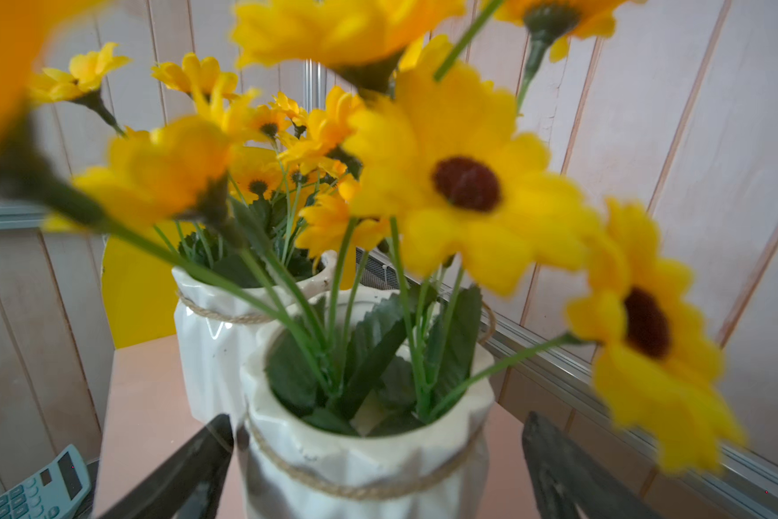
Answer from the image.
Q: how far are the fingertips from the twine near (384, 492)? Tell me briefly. The gap from the gripper tips to the twine near (384, 492) is around 2.6 centimetres.
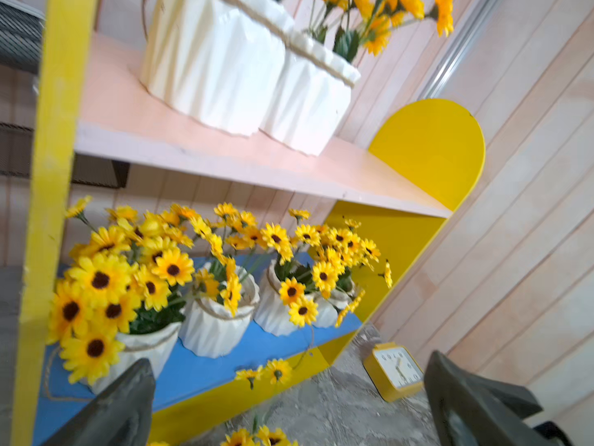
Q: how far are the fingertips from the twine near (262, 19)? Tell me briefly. The gap from the gripper tips to the twine near (262, 19) is around 16.9 centimetres.
